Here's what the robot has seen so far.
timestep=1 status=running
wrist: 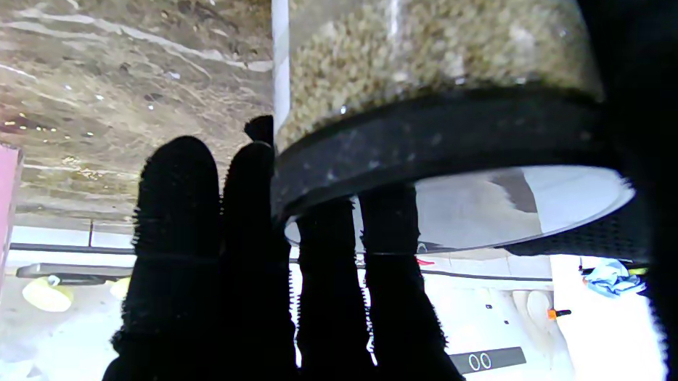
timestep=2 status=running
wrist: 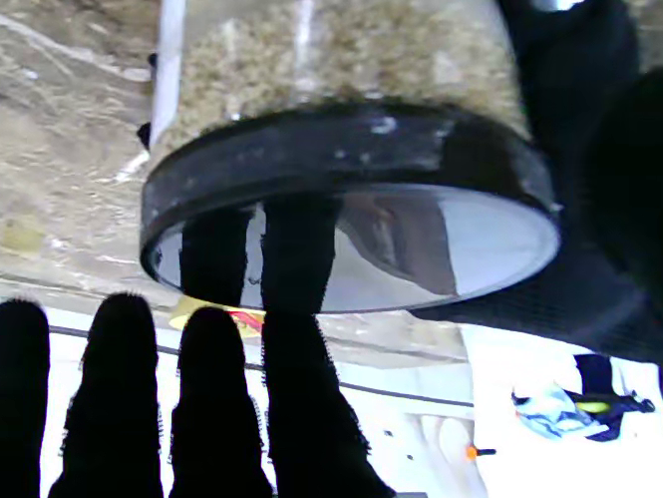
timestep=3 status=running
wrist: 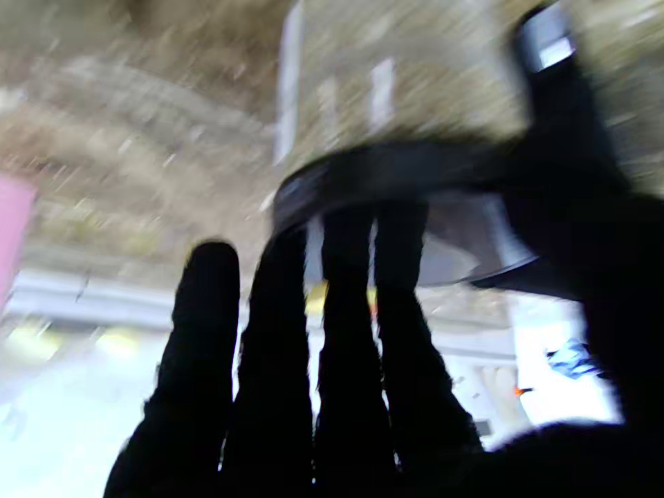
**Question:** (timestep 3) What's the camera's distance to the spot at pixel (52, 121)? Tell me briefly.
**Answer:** Estimated at 20.0 cm.

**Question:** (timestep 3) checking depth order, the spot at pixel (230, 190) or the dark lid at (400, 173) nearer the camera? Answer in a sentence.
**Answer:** The dark lid at (400, 173) sits closer.

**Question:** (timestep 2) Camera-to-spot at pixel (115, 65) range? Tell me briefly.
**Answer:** Looks like 18.3 cm.

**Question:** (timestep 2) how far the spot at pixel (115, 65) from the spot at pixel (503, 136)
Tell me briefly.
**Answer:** Somewhere around 14.6 cm.

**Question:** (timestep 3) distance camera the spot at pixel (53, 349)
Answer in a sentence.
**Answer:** The spot at pixel (53, 349) sits about 43.6 cm away.

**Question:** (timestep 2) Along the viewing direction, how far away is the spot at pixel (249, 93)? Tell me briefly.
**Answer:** 8.6 cm, roughly.

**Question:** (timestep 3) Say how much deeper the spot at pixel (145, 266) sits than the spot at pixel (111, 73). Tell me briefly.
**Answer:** Looks like 24.7 cm.

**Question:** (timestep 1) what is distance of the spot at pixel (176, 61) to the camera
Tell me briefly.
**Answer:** Roughly 17.6 cm from the viewpoint.

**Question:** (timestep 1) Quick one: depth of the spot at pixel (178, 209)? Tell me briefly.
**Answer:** Around 9.5 cm.

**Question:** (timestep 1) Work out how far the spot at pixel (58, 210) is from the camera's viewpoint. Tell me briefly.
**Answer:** About 38.1 cm.

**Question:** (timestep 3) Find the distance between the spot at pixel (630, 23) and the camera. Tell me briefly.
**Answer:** Maybe 13.9 cm.

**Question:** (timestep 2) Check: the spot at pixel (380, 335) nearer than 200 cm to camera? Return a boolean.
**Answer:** true

